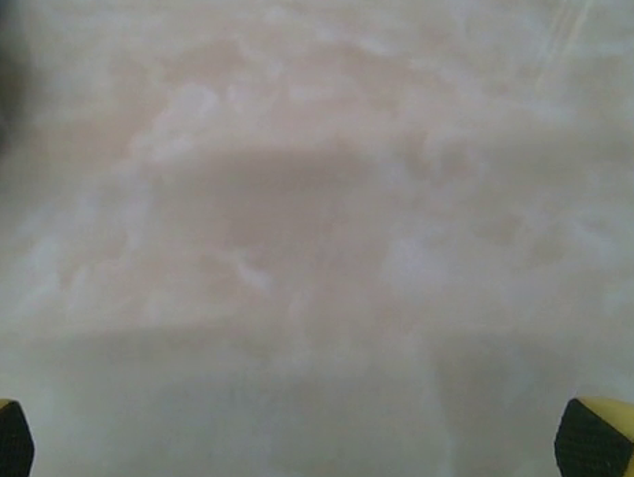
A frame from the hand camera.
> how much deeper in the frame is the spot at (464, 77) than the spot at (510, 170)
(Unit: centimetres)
3cm
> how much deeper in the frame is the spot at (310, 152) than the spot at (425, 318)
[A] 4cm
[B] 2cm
[A]
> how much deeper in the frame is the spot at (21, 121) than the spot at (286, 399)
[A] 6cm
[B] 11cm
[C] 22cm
[A]
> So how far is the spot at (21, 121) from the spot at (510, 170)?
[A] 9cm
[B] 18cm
[B]
